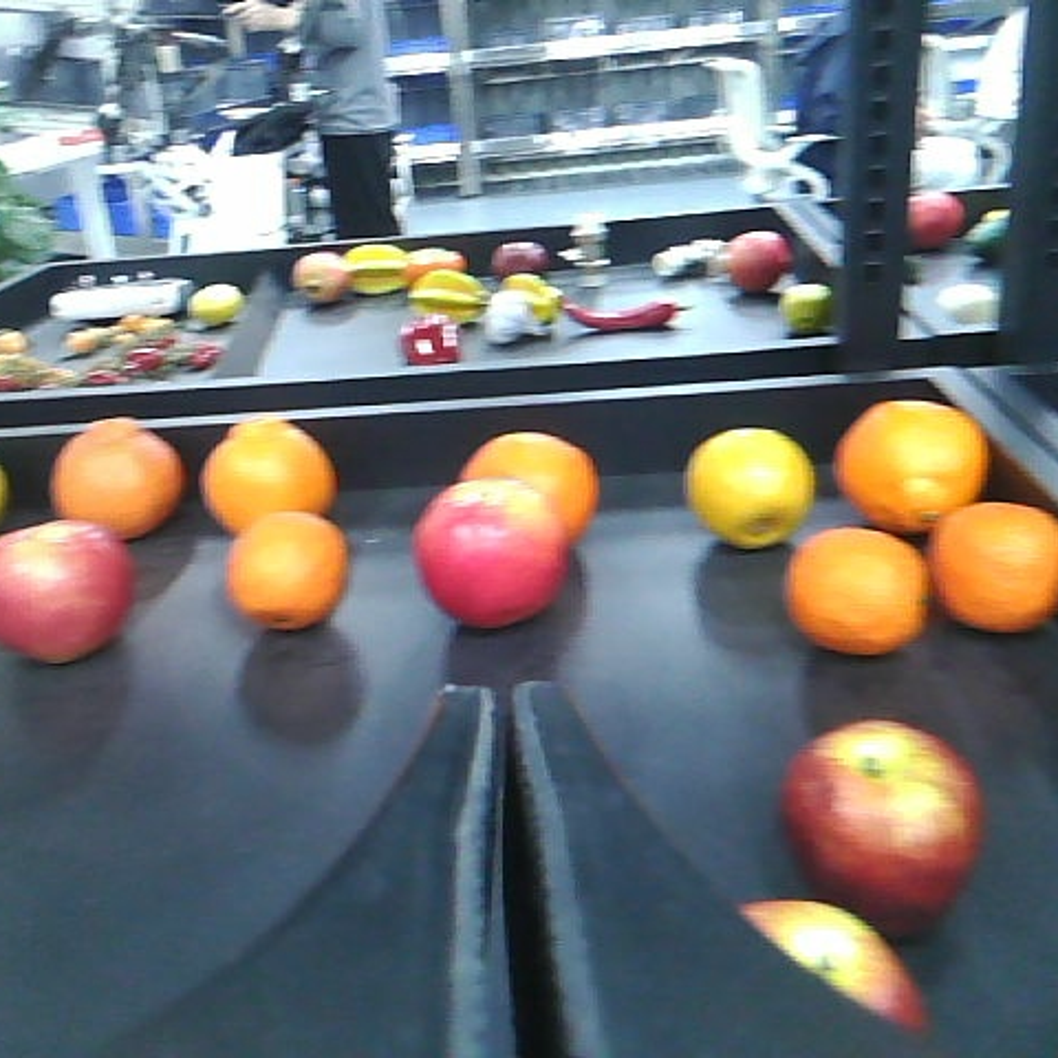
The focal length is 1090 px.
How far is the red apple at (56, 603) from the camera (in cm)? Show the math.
Real size ≈ 8.9 cm
Opposite edges: (33, 525), (73, 660)
Size in pixels = √((73 - 33)² + (660 - 525)²) = 141 px
Distance = focal length · real size / size in pixels = 1090 · 8.9 / 141 = 68.8 cm
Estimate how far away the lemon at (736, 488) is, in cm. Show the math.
Real size ≈ 8.8 cm
Opposite edges: (686, 488), (814, 488)
Size in pixels = 814 - 686 = 128 px
Distance = focal length · real size / size in pixels = 1090 · 8.8 / 128 = 74.9 cm
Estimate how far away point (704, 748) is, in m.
0.56
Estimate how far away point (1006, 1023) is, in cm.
40.4
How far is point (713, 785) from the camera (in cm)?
53.3
